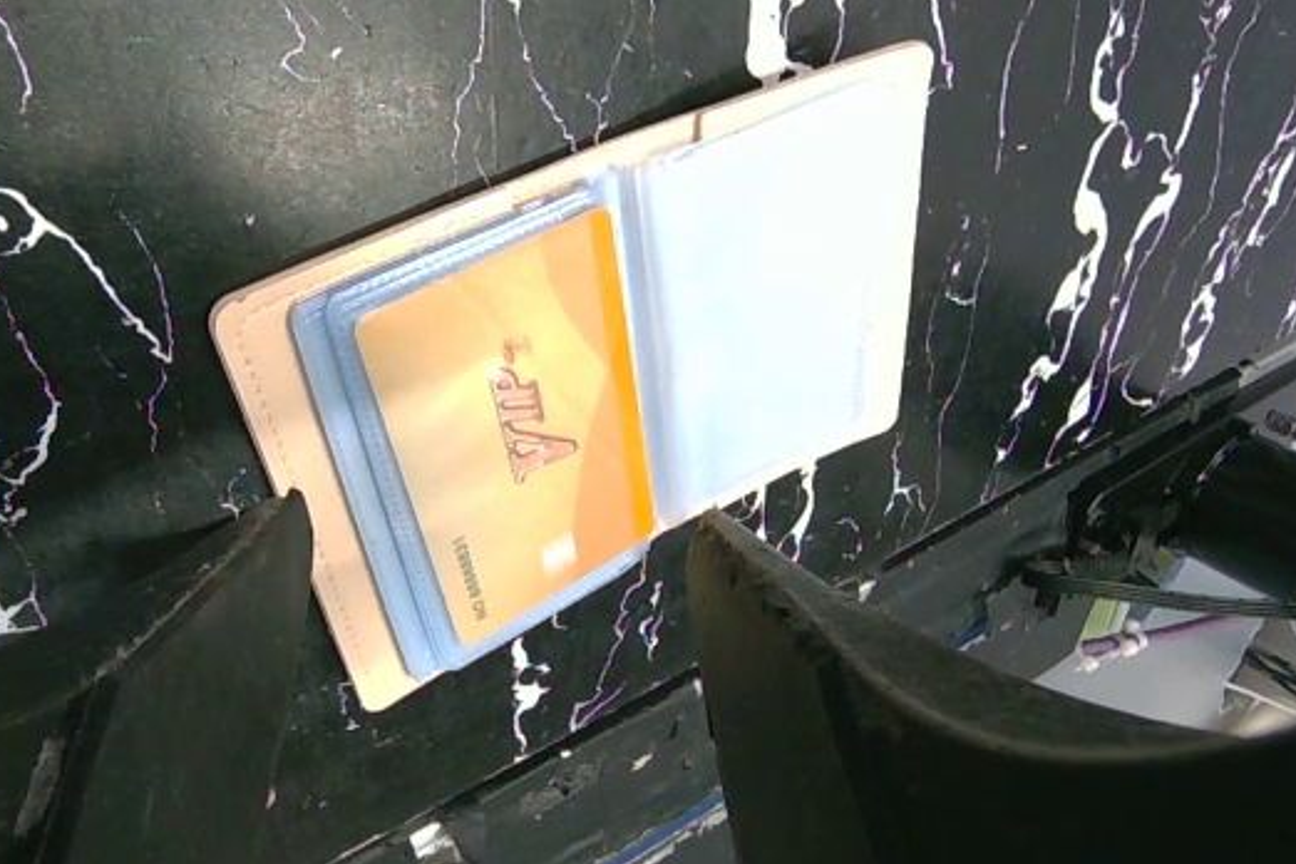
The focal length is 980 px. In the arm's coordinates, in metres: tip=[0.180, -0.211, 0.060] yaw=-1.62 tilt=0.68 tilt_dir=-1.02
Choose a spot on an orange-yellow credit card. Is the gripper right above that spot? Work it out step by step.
Orange-yellow credit card: pixel (500, 366)
Going straight down, the gripper lands at: (383, 419)
Offset right in the image ~ 0.025 m
Offset up in the image ~ 0.005 m
Image right, in the arm's axes = (cos(yaw), sin(yaw)) = (cos(-1.62), sin(-1.62)) = (-0.049, -0.999)
Image up, in the arm's axes = (-sin(yaw), cos(yaw)) = (0.999, -0.049)
Move = offset right * image right + offset up * image up = 0.025 * (-0.049, -0.999) + 0.005 * (0.999, -0.049) = (0.004, -0.025) m
New position = tip + move = (0.180, -0.211) + (0.004, -0.025) = (0.184, -0.236) m
Length of the move = sqrt(0.004**2 + (-0.025)**2) = 0.025 m
Lined up (within 0.02 m)? 0.025 >= 0.02, so no
